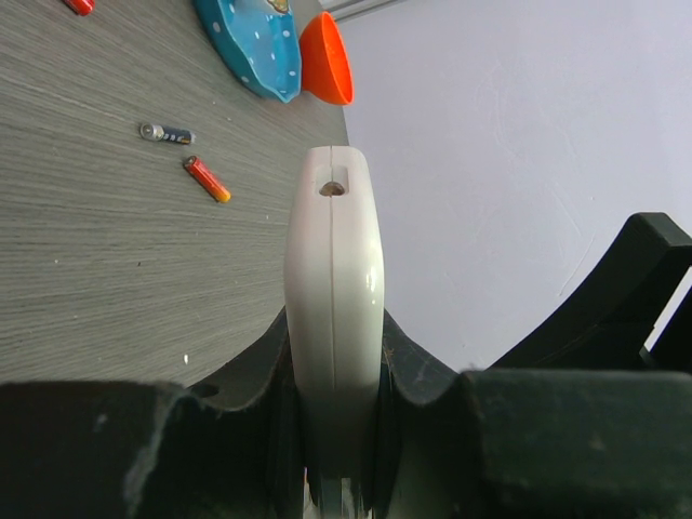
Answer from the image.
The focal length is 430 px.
the remote control at x=333, y=249 depth: 74 mm
which nearer the table at x=108, y=270 or the spot at x=373, y=267: the spot at x=373, y=267
lens-to-spot at x=411, y=47 distance: 759 mm
the spot at x=587, y=208 vs the spot at x=116, y=149 nearer camera: the spot at x=116, y=149
which farther the spot at x=58, y=360 or the spot at x=415, y=45: the spot at x=415, y=45
the spot at x=415, y=45 distance from the remote control at x=333, y=249: 794 mm
distance from the table at x=108, y=270 to the spot at x=373, y=267: 184 mm
3D dist the spot at x=460, y=317 to the spot at x=116, y=149: 624 mm
